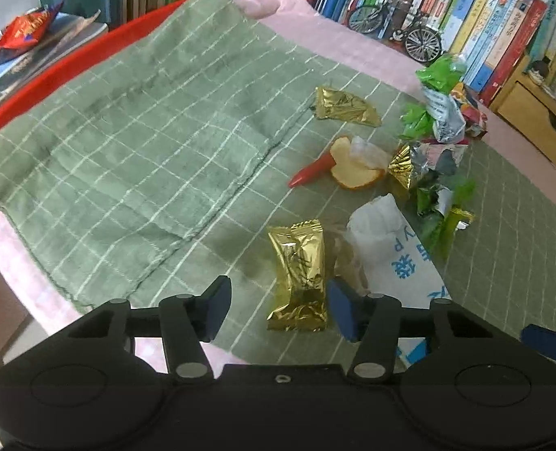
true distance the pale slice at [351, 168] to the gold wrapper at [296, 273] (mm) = 112
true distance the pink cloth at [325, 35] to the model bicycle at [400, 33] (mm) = 145
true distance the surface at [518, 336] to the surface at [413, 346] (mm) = 138
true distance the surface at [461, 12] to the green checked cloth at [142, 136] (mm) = 526
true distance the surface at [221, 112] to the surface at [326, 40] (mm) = 250
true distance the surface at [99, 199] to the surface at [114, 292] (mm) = 79
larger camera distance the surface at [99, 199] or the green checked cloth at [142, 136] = green checked cloth at [142, 136]
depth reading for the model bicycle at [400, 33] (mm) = 421
